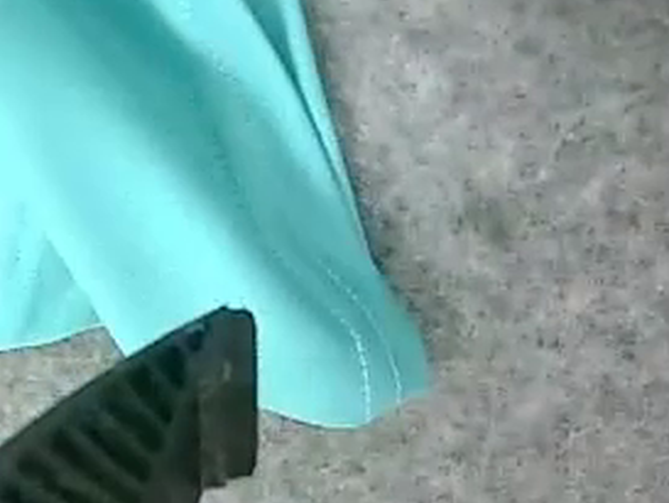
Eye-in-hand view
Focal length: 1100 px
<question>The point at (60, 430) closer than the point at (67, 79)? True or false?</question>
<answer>True</answer>
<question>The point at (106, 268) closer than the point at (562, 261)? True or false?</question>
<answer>True</answer>
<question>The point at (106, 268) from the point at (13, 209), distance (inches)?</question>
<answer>1.0 inches</answer>
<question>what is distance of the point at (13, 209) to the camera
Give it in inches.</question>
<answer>7.5 inches</answer>
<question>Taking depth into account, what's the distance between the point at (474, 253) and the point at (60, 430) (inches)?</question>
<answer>4.3 inches</answer>
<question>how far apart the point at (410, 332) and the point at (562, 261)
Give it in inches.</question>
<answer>1.2 inches</answer>
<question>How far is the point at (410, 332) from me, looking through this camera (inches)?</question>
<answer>8.1 inches</answer>
